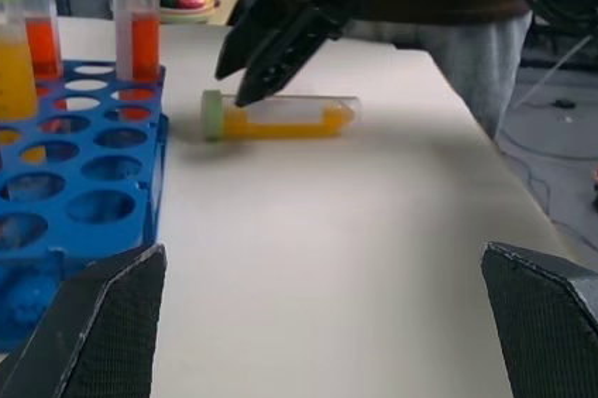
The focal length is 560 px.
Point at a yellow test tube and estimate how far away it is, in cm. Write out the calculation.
Location: (281, 117)
Edge pixels: (279, 96), (279, 139)
Size in pixels = 139 - 96 = 43 px
Real size ≈ 3.0 cm
Distance from the camera = focal length × real size / size in pixels = 560 × 3.0 / 43 = 39.1 cm
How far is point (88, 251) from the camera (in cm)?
20.4
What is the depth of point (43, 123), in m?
0.308
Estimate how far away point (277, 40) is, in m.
0.362
